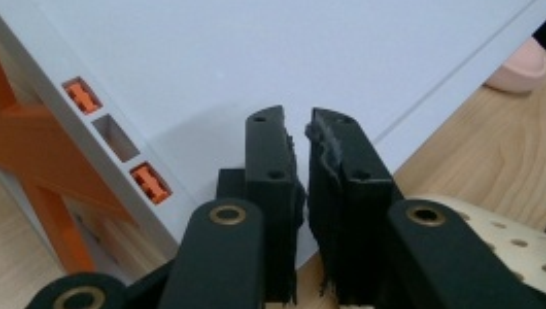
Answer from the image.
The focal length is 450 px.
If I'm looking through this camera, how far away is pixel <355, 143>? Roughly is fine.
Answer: About 9 cm
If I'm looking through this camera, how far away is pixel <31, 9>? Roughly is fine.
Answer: About 11 cm
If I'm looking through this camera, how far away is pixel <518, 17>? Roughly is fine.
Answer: About 19 cm
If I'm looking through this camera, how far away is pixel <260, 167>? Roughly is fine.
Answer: About 8 cm
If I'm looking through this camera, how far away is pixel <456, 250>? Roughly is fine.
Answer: About 7 cm
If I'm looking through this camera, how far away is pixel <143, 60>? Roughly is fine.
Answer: About 11 cm
